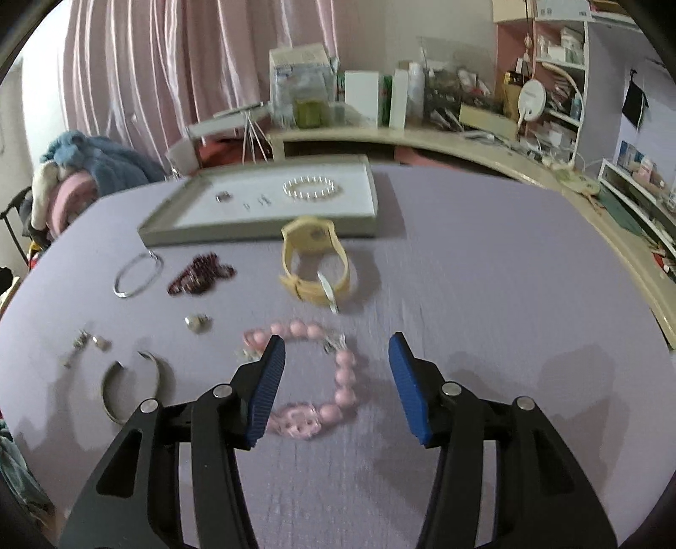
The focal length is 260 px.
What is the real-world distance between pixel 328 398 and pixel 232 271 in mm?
149

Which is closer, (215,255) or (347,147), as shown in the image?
(215,255)

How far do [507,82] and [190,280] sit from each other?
1245 mm

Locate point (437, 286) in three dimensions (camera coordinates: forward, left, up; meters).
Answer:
(0.210, -0.085, -0.010)

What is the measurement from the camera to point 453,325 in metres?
0.179

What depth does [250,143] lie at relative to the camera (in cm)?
65.4

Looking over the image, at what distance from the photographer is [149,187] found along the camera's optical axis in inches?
17.86

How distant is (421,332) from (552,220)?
0.322m

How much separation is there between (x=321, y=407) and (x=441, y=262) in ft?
0.552

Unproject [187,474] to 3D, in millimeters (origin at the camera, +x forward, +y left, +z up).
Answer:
(103, 91, -121)

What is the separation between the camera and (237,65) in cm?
72.3

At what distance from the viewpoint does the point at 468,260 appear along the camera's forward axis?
9.10 inches

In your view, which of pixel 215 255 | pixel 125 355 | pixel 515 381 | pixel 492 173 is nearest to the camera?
pixel 515 381

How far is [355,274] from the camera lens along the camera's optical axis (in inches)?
8.81

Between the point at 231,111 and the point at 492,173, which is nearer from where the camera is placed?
the point at 492,173

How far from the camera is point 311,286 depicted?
188 millimetres

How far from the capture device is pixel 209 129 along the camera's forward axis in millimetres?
609
